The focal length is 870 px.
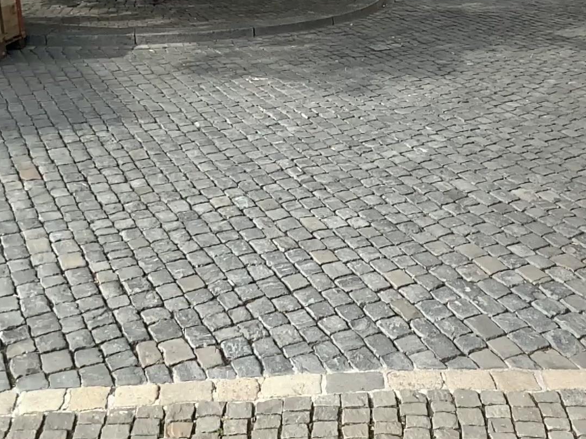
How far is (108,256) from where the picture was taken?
4.72 m

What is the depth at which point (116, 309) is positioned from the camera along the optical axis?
426 cm

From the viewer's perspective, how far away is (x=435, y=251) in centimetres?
475

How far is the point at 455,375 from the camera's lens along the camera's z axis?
12.4 ft

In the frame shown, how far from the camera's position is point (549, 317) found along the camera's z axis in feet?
13.6

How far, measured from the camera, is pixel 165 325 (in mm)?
4134

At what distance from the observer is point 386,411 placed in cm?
353

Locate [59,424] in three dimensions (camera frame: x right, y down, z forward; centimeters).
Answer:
(-90, 79, 350)

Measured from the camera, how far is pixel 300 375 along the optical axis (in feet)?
12.4

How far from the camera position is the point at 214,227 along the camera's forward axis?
5.00 m

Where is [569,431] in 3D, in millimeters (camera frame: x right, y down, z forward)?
(1076, 825, 3371)

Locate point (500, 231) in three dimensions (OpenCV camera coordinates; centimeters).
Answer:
(119, 7, 494)
